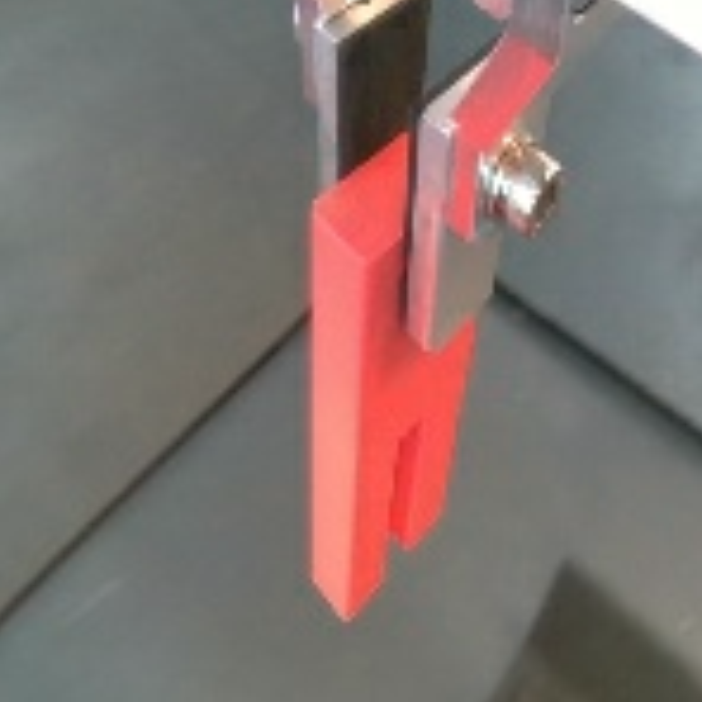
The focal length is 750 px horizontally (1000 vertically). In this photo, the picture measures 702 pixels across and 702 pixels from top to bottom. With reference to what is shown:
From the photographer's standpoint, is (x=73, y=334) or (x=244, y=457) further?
(x=244, y=457)

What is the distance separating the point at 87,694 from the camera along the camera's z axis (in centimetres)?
36.2

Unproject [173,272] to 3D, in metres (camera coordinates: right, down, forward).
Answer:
(-0.104, -0.034, 0.438)

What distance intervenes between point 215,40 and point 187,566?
236 mm

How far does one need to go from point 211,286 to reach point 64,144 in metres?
0.10

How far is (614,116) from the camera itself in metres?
0.45

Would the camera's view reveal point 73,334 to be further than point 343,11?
Yes

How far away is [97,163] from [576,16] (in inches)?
14.31

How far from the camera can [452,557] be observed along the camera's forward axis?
0.40 m

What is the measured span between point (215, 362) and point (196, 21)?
0.501 feet

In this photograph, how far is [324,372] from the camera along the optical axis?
6.22 inches

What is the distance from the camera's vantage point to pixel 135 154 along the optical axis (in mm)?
429

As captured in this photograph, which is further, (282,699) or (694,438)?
(694,438)

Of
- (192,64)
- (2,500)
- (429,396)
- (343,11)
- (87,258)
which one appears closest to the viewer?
(343,11)

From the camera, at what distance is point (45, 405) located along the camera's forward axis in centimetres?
39.7

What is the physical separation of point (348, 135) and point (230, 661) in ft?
0.92

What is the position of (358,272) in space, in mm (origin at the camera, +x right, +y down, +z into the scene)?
(1, -10, 133)

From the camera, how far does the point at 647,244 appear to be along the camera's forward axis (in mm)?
440

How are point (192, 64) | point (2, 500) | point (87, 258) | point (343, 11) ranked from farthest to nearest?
point (192, 64), point (87, 258), point (2, 500), point (343, 11)

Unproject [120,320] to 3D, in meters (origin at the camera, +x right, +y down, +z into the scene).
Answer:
(-0.129, -0.013, 0.421)

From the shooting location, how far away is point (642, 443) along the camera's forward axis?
1.404 ft

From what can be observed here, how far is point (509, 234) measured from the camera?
0.48 meters

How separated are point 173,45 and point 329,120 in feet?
1.12
